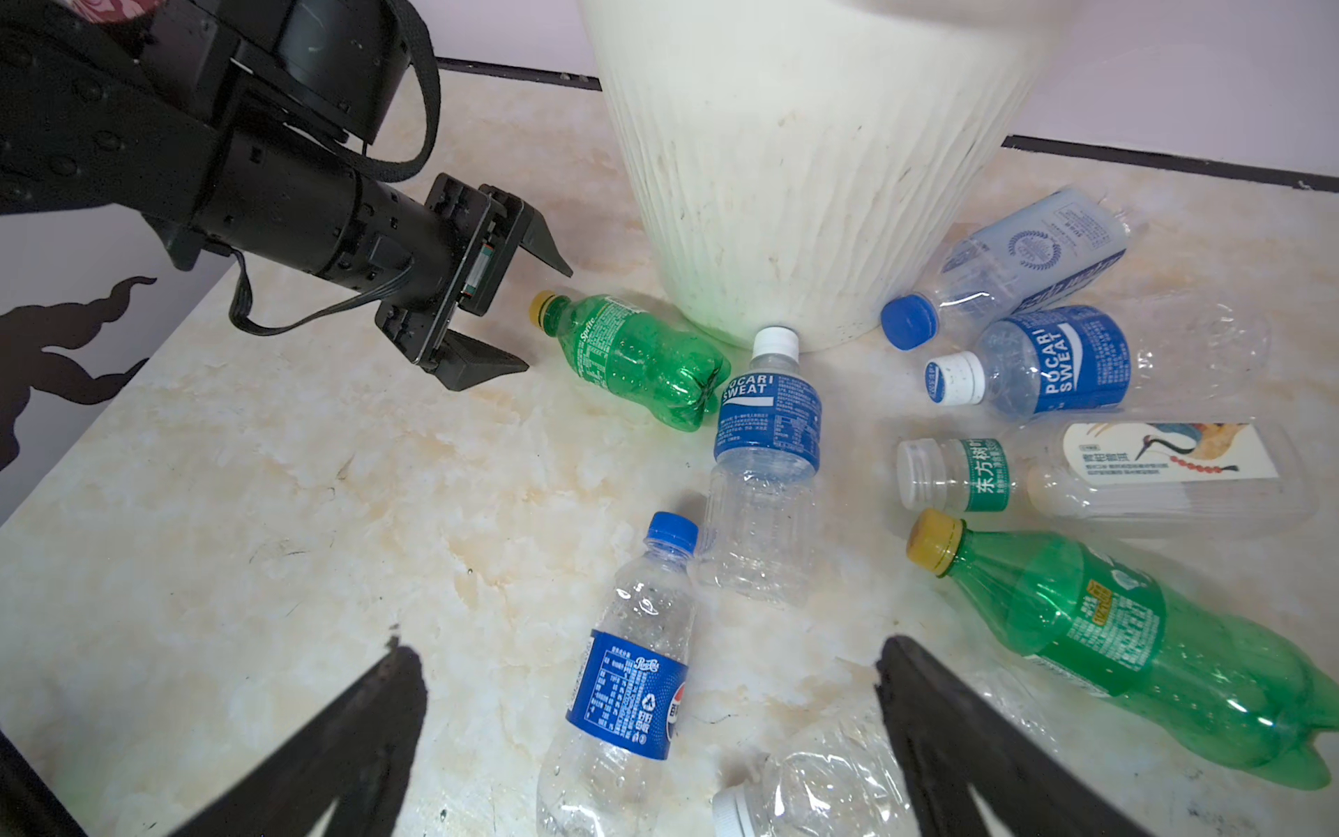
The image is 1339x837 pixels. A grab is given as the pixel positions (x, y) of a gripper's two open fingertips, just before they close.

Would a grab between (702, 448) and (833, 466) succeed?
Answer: Yes

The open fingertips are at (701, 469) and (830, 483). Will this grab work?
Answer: Yes

